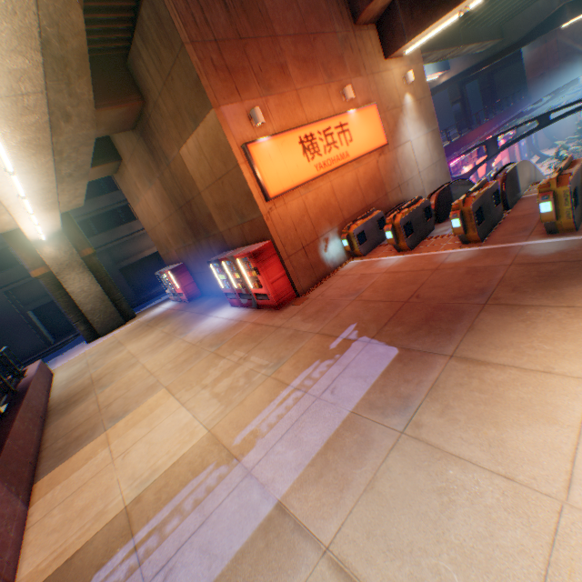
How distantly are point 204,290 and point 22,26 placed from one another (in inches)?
503

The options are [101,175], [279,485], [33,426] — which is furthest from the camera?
[101,175]

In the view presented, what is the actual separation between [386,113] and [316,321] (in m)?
10.2

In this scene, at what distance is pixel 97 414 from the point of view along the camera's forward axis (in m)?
7.86

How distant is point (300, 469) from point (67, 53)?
892 cm

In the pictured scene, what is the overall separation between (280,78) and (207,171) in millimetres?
3611

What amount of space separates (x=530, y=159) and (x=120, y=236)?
50.0m

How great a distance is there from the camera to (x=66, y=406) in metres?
9.36

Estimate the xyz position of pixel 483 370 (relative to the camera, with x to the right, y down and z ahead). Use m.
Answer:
(2.59, 1.07, 3.92)

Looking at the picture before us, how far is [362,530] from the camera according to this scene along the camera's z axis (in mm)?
2836

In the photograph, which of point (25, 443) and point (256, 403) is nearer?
point (256, 403)

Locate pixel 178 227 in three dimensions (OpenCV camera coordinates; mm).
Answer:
(-5304, -2985, 13742)

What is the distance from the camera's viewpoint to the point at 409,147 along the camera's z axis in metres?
13.4

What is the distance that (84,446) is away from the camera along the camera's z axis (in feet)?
21.7

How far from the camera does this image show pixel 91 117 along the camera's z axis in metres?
7.77

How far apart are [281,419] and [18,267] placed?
29069 millimetres

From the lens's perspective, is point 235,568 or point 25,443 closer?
point 235,568

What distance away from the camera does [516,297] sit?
16.3ft

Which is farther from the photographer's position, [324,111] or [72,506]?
[324,111]

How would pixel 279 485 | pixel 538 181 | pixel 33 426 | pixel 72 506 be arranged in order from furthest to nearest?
pixel 538 181 > pixel 33 426 > pixel 72 506 > pixel 279 485

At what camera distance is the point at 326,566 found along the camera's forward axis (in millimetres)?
2695

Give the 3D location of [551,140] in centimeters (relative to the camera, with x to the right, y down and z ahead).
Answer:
(3411, -1970, 3809)

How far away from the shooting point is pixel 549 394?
3260mm
